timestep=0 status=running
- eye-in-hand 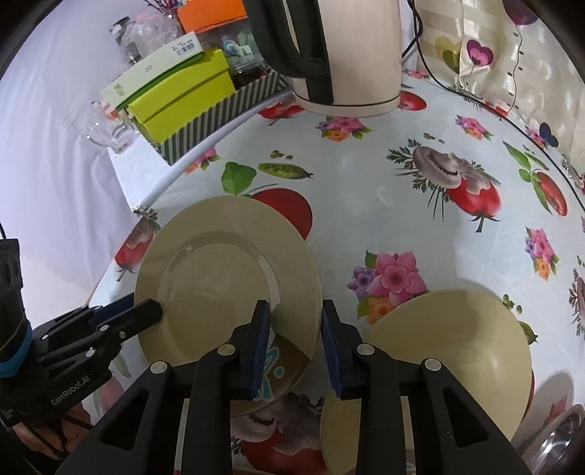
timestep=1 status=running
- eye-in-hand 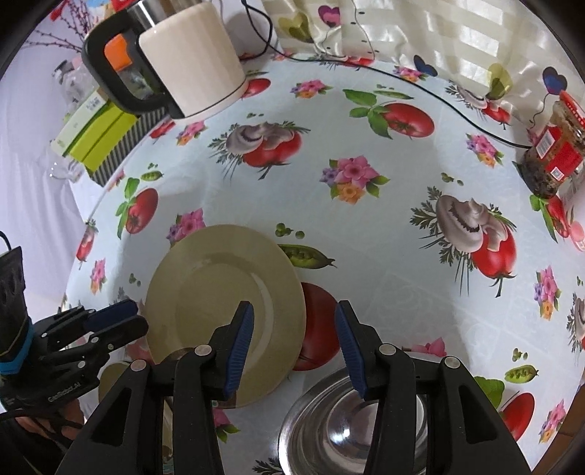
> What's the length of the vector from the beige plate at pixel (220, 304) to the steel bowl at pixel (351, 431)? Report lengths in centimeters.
About 14.4 cm.
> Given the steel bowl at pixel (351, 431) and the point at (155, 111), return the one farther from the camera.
The point at (155, 111), it's more distant.
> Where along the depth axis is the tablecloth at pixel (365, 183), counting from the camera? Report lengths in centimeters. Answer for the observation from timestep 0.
That's 17.4 cm.
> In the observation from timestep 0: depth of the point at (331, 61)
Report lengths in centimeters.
16.3 cm from the camera.
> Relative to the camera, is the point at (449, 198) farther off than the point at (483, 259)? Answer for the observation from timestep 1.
Yes
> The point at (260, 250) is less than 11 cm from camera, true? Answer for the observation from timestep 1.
No
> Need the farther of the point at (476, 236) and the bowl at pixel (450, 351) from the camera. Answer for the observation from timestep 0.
Looks like the point at (476, 236).
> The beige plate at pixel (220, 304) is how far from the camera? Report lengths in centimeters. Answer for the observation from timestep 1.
Its depth is about 16.9 cm.
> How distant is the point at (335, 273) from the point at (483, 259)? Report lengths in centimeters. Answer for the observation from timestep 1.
The distance is about 13.3 cm.
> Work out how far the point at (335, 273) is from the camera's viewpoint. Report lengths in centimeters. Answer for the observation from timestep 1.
Looks like 16.6 cm.
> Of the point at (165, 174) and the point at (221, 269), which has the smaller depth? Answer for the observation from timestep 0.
Going with the point at (221, 269).
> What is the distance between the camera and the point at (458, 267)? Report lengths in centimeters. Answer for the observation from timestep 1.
Looks like 14.5 cm.
